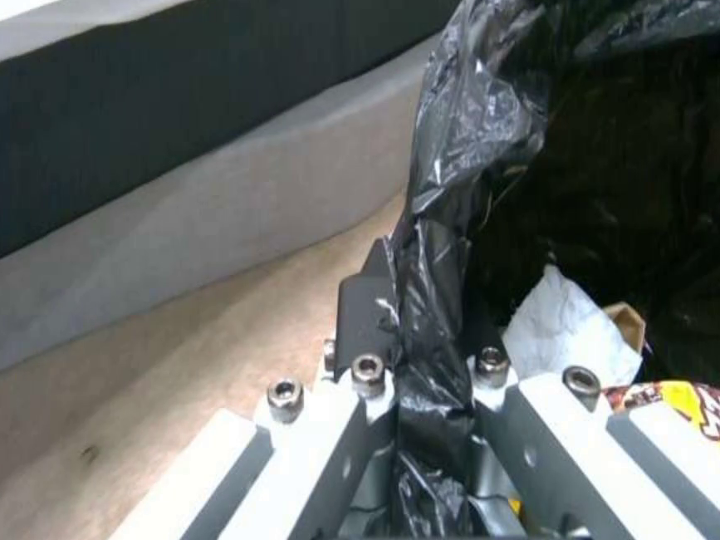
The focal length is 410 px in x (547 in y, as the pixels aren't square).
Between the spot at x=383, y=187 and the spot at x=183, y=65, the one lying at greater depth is the spot at x=383, y=187.
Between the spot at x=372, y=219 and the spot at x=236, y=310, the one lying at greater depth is the spot at x=372, y=219.
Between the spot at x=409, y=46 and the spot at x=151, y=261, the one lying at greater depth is the spot at x=409, y=46.
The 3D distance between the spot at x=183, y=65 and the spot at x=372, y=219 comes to 34 centimetres.
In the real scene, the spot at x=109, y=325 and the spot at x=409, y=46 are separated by 49 centimetres, point to point.
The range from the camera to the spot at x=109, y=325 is 51 centimetres.
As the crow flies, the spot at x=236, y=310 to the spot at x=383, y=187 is 25 centimetres.
